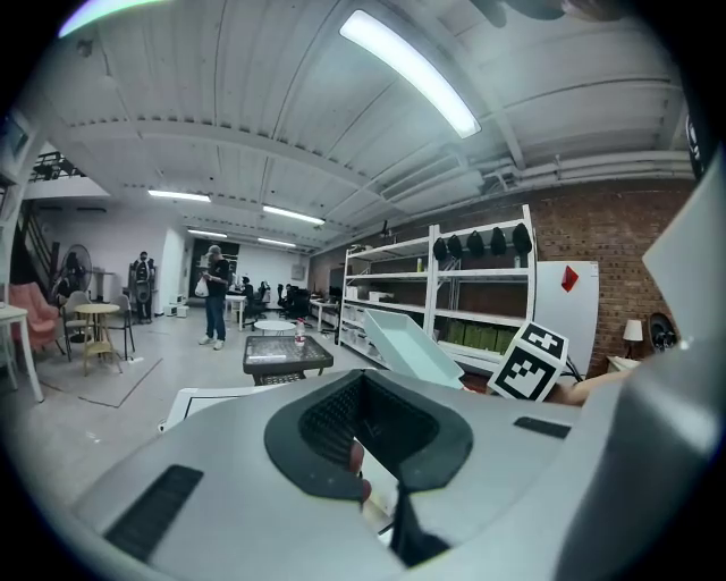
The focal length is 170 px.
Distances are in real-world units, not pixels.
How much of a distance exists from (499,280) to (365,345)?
80.62 inches

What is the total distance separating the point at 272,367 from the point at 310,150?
8.055 ft

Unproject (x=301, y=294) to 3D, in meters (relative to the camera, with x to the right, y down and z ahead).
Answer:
(-1.766, 0.168, 4.788)

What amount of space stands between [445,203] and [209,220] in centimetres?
625.6

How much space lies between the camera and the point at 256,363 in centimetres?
93.1

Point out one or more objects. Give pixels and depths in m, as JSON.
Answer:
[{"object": "pan", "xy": [408, 346], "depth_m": 0.391}]

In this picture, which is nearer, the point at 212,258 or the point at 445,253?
the point at 445,253

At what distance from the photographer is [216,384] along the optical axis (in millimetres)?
1459

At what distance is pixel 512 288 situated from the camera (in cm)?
159.6

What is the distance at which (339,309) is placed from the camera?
13.646 ft

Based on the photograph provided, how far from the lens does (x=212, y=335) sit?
246.3 centimetres

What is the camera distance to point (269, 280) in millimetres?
5608

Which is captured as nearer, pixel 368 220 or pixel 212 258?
pixel 212 258

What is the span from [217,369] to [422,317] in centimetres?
299.7

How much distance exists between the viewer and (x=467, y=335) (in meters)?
1.675

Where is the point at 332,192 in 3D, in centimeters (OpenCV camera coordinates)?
(-53.6, -176.6, 287.1)

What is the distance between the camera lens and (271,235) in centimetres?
505.6

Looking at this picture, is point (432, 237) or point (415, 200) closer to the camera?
point (432, 237)
